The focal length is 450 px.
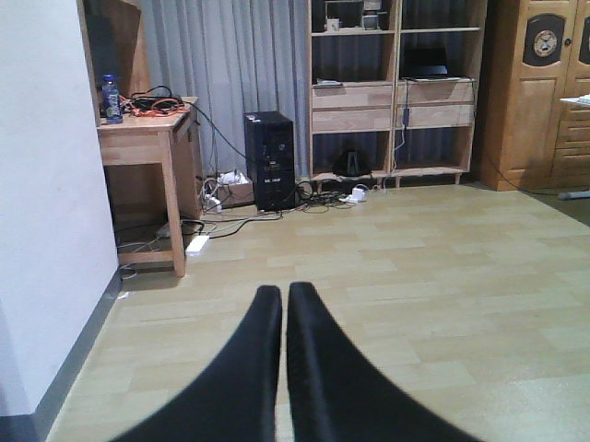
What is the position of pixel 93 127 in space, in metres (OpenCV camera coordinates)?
(-0.773, -0.302, 1.841)

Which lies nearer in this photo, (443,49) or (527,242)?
(527,242)

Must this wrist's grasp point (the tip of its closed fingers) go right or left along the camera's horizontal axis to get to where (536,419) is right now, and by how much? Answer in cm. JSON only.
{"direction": "right", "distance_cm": 70.7}

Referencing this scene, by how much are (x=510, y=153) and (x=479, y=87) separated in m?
0.566

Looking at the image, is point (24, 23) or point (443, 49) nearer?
point (24, 23)

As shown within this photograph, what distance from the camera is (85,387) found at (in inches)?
57.76

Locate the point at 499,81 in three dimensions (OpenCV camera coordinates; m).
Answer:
(1.469, -0.838, 3.172)

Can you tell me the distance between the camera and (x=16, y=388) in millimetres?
1172

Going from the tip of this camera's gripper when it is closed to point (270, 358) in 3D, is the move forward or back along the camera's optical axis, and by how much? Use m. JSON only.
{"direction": "back", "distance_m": 0.039}

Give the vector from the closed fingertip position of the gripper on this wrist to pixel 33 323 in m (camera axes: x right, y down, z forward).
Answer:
(-0.683, 0.298, 1.123)

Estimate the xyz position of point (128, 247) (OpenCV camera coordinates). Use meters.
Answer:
(-0.860, 0.244, 2.501)

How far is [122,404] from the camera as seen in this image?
1386 millimetres

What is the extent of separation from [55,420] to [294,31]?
2.897m

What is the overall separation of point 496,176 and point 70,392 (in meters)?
2.984

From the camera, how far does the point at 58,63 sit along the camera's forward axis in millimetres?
1519

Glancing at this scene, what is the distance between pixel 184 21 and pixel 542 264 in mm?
2766

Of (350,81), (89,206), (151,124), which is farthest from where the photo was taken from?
(350,81)

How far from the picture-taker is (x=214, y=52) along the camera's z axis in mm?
3399

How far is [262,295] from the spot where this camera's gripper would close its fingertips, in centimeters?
1.7

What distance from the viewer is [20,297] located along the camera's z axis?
3.885 feet

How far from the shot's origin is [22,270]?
1197 mm

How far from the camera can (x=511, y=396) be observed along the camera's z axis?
1.386 m

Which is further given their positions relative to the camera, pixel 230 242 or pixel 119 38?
pixel 119 38

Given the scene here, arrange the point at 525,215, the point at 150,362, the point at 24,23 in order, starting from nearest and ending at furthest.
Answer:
the point at 24,23
the point at 150,362
the point at 525,215

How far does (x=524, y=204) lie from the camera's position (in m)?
2.997

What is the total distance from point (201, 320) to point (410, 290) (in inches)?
35.58

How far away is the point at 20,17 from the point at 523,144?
10.090 feet
